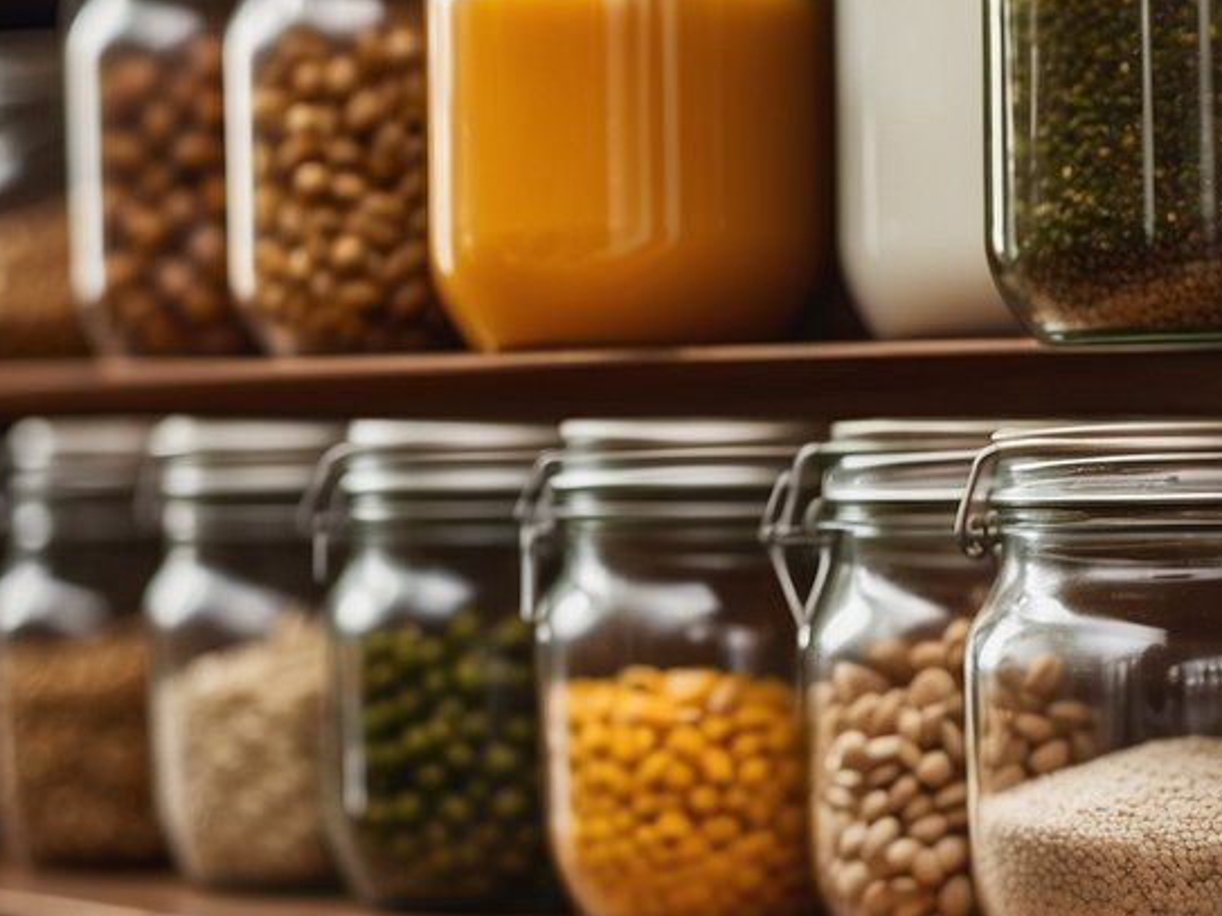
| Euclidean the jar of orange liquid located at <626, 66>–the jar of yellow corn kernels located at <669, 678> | 18 cm |
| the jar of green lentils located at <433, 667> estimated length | 15 cm |
